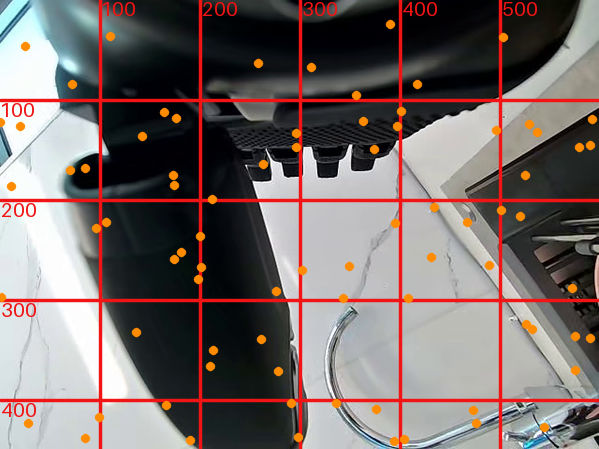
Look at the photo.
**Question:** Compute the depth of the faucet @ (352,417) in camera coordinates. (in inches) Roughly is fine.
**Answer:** 18 inches

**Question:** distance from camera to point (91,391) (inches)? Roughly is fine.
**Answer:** 25 inches

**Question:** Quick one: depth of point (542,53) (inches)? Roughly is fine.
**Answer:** 2 inches

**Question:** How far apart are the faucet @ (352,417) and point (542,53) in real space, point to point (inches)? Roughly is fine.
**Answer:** 21 inches

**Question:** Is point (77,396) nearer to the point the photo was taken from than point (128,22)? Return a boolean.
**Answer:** False

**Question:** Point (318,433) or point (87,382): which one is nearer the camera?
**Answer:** Point (318,433)

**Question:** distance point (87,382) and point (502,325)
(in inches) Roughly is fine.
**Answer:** 33 inches

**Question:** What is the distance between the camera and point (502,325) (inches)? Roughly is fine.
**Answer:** 17 inches

